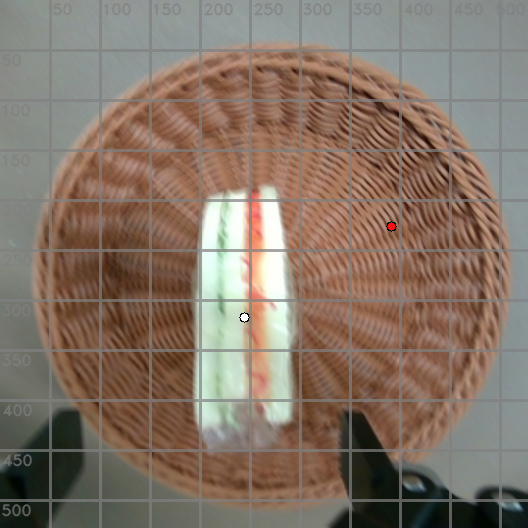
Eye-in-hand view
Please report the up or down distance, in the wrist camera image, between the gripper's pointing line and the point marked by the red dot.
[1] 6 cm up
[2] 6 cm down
[1] 6 cm up
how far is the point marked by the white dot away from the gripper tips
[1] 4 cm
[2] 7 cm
[2] 7 cm
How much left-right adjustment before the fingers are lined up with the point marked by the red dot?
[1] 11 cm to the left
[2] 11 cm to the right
[2] 11 cm to the right
